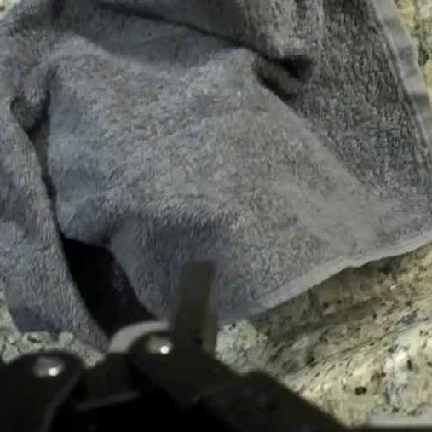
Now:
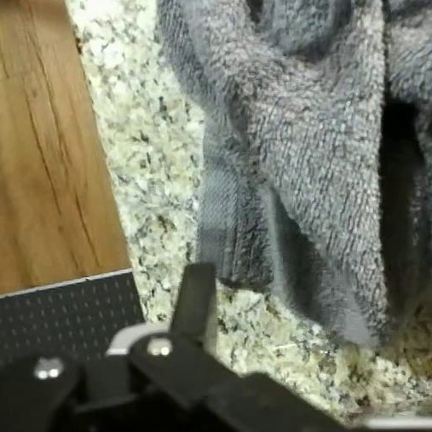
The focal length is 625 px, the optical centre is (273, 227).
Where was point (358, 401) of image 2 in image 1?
hidden
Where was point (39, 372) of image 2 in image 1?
on the gripper
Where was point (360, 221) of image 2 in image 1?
[70, 310]
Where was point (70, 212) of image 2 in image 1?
out of view
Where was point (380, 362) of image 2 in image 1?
hidden
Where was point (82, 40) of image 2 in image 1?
out of view
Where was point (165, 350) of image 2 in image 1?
on the gripper
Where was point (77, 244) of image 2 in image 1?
out of view
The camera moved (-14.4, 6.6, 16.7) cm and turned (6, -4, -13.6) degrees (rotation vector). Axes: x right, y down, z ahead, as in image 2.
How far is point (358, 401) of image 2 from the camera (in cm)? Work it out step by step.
Same point in image 1: hidden, so can't triangulate
Estimated depth ≈ 34.9 cm
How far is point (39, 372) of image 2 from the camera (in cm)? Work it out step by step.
Same point in image 1: it moves with the camera, so can't triangulate
Estimated depth ≈ 10.4 cm
